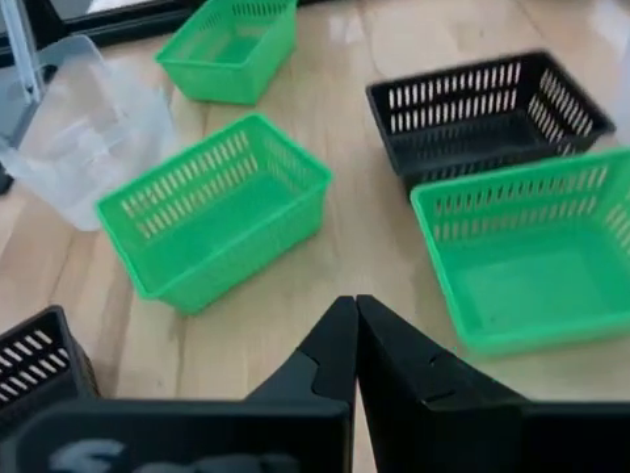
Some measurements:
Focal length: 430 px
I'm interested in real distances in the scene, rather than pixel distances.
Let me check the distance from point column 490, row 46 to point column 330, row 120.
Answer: About 19.6 cm, straight-line.
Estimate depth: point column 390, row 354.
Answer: Close to 7.3 cm.
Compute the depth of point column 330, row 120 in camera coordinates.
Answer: Close to 42.3 cm.
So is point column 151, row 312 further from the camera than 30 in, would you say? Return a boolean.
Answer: false
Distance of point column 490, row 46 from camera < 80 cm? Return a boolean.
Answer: true
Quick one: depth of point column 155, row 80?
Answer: 52.0 cm.
